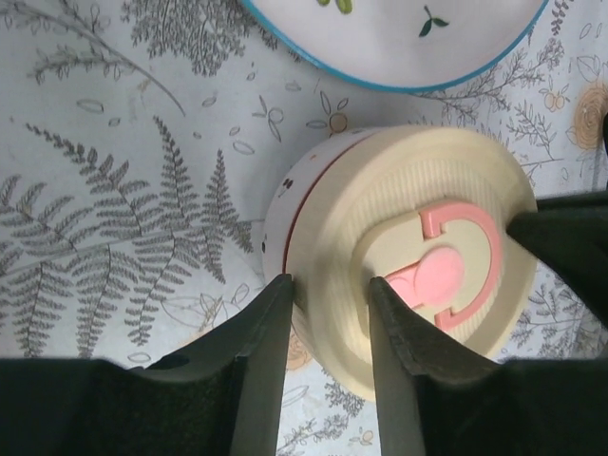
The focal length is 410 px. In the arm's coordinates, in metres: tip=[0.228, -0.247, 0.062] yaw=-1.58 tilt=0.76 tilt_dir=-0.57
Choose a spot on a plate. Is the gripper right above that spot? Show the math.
Plate: at (401, 47)
Where the gripper would land: (331, 283)
Offset right in the image ≈ 0.059 m
Offset up in the image ≈ 0.093 m
Image right, in the arm's axes = (cos(yaw), sin(yaw)) = (cos(-1.58), sin(-1.58)) = (-0.009, -1.000)
Image up, in the arm's axes = (-sin(yaw), cos(yaw)) = (1.000, -0.009)
Move = offset right × image right + offset up × image up = 0.059 × (-0.009, -1.000) + 0.093 × (1.000, -0.009) = (0.092, -0.060) m
Goal = tip + move = (0.228, -0.247) + (0.092, -0.060) = (0.320, -0.307) m
Length of the move = √(0.092² + (-0.060)²) = 0.110 m
Lined up (within 0.02 m)? 0.110 ≥ 0.02, so no
